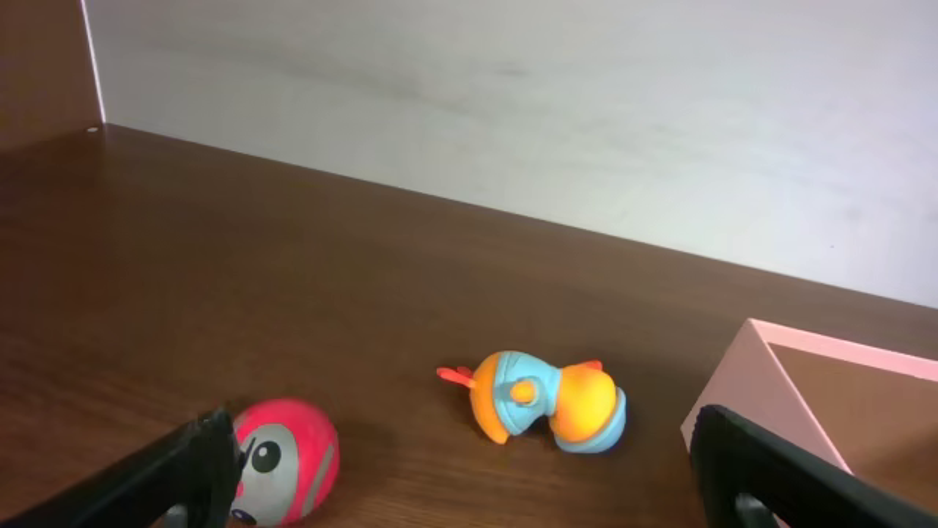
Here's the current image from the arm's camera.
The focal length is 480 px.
Q1. You're looking through the wrist camera. How would you move to aim straight at the red ball toy at column 286, row 458?
A1. Left 81 millimetres; down 97 millimetres

Q2. Measured only along the gripper's pointing direction, how far away from the fingertips is the red ball toy at column 286, row 458?
A2. 80 millimetres

